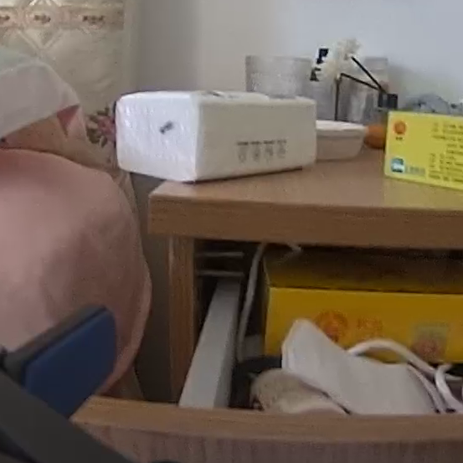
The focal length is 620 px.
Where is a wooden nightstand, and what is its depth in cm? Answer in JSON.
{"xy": [429, 209], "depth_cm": 37.7}
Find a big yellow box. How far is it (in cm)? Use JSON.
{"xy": [437, 310], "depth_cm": 39.7}
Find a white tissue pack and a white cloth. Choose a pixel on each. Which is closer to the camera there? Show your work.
White tissue pack: at (213, 136), depth ~ 40.8 cm
White cloth: at (353, 368), depth ~ 35.5 cm
Comparison: 35.5 < 40.8
Closer: white cloth
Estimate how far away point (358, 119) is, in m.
0.77
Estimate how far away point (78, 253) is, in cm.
45.1
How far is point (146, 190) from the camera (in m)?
0.78
